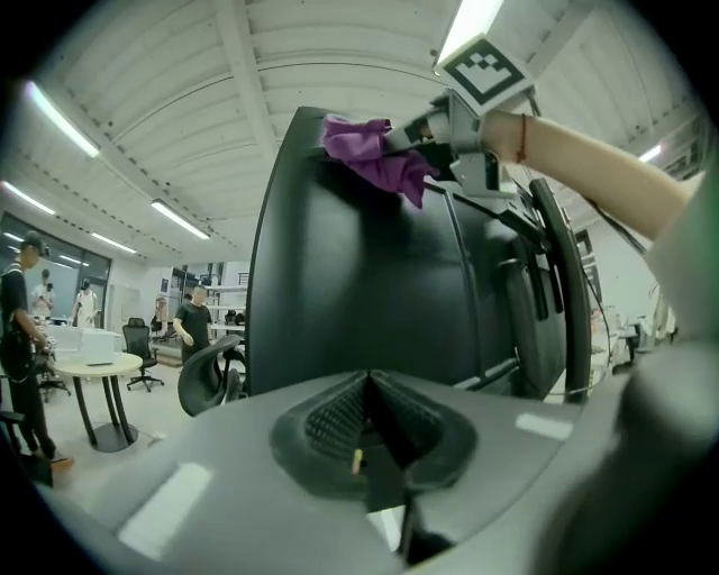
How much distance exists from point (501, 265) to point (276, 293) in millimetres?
389

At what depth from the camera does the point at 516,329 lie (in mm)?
252

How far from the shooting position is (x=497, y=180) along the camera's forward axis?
0.416 feet

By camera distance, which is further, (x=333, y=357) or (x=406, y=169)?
(x=406, y=169)

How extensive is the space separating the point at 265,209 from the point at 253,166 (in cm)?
221.1

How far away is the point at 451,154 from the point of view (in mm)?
150

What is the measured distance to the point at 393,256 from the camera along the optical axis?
20.4cm

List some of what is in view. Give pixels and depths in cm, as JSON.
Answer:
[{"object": "large black screen", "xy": [360, 292], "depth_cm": 18.0}]

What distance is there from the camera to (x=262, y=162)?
1504mm

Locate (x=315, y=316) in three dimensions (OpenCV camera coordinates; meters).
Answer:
(-0.046, 0.029, 0.160)

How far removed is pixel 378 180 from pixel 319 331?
0.194 metres

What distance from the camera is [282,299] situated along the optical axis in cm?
15.5

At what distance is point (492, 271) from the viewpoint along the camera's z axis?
270mm

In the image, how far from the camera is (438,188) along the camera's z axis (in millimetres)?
272

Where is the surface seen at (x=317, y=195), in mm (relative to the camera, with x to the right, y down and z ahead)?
(-56, -112, 193)

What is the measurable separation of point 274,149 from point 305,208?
1871 millimetres

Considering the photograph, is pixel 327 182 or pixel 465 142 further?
pixel 327 182
